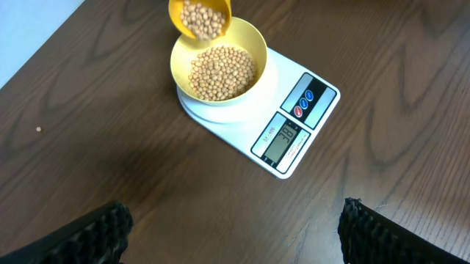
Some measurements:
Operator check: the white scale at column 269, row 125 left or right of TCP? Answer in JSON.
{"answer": "right"}
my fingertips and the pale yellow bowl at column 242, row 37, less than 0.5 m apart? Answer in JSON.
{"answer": true}
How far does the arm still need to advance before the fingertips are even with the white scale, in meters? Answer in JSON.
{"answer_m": 0.220}
